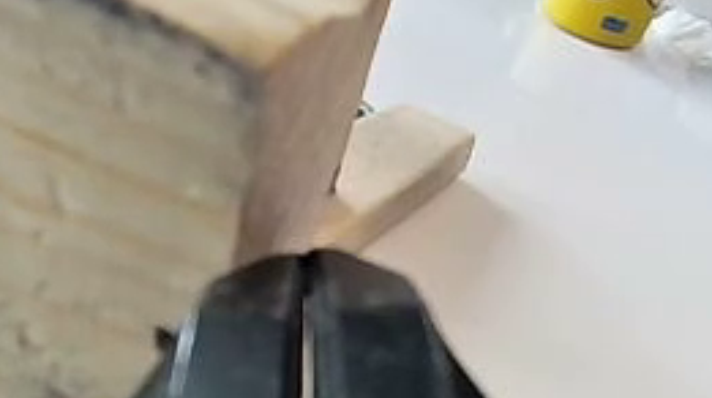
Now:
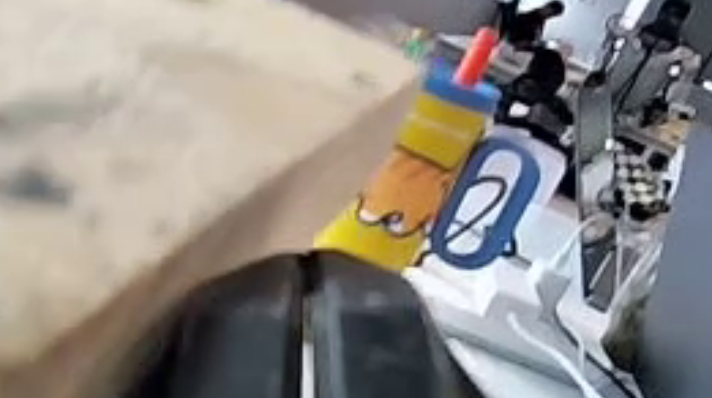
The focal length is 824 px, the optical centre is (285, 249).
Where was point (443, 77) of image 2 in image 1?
out of view
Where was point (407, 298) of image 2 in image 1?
on the gripper
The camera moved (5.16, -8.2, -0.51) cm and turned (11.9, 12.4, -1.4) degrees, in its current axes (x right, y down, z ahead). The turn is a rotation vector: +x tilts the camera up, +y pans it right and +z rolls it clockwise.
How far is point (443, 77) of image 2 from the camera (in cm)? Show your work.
Match in image 1: out of view, so can't triangulate
Estimated depth ≈ 50.3 cm
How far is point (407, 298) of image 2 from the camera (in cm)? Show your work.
Match in image 1: it moves with the camera, so can't triangulate
Estimated depth ≈ 7.8 cm
